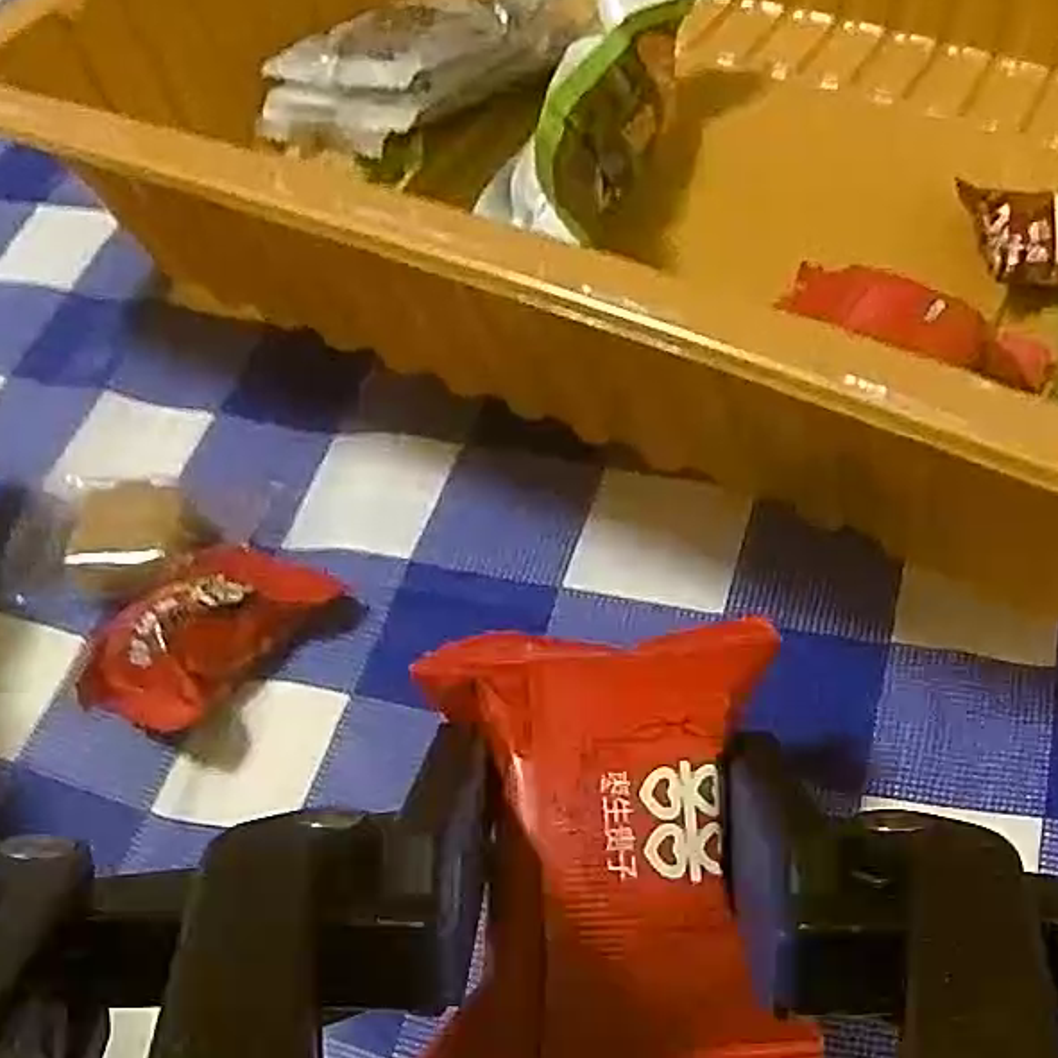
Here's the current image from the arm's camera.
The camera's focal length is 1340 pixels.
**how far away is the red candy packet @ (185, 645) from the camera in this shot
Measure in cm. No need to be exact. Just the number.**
21

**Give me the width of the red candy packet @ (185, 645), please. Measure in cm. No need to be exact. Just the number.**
2

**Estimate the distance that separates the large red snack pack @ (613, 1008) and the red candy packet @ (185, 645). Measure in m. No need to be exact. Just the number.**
0.11

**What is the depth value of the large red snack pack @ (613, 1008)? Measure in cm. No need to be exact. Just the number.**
13

